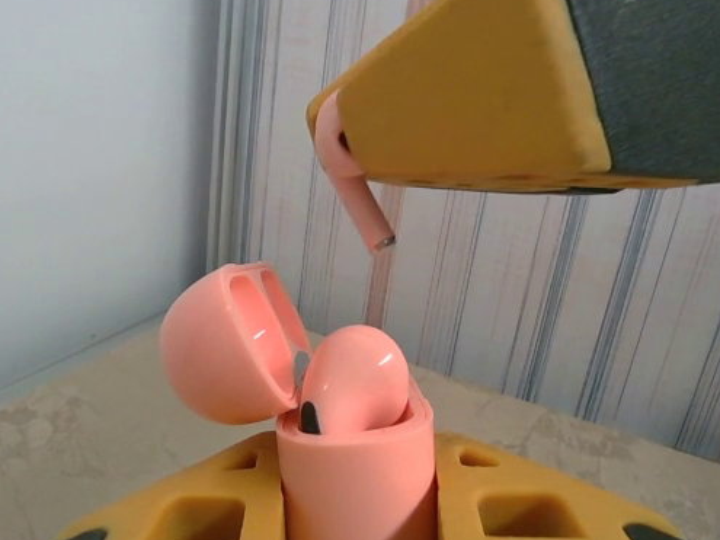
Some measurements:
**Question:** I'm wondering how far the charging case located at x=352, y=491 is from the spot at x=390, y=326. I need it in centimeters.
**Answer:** 73.3

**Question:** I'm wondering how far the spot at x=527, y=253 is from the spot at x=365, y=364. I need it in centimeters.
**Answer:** 65.6

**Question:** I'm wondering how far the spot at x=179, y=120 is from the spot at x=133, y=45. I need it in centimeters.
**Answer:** 13.1

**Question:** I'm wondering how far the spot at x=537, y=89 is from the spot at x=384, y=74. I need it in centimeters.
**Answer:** 2.4

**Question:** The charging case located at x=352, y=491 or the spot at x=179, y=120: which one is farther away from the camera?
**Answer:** spot at x=179, y=120

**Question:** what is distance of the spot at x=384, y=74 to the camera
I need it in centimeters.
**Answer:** 8.9

